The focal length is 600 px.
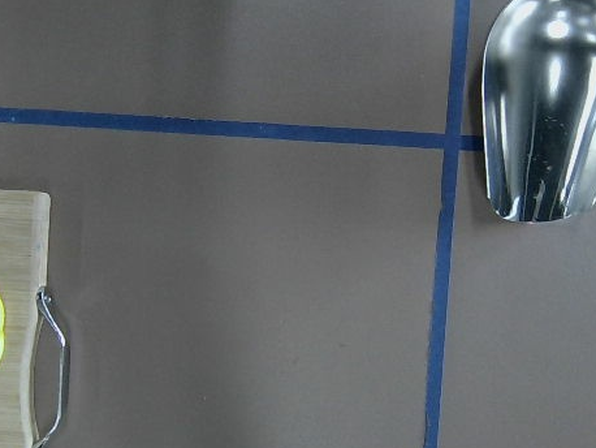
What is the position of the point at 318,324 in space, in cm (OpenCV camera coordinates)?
(1.3, 6.6, 39.1)

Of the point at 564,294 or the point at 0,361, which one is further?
the point at 564,294

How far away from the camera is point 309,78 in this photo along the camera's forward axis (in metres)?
0.390

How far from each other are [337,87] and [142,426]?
25.4 centimetres

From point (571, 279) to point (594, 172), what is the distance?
0.072 metres

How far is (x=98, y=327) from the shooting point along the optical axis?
1.266ft

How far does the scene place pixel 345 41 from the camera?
0.391m

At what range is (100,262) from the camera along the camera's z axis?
0.386 metres

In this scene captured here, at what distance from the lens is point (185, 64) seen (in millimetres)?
388

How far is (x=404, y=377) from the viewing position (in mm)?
393

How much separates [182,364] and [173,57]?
0.649 feet

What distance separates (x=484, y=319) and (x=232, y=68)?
0.757 ft

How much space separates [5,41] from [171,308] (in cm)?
20.1

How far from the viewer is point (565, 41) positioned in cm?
35.5

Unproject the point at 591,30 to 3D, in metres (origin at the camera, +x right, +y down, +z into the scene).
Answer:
(0.167, -0.110, 0.352)

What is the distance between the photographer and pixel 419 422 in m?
0.393

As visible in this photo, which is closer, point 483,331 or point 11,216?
point 11,216

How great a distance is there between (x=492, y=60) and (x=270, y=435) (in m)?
0.273

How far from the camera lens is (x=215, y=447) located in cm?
38.9

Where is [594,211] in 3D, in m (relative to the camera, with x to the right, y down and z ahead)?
(0.191, -0.008, 0.396)

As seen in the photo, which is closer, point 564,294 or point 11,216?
point 11,216
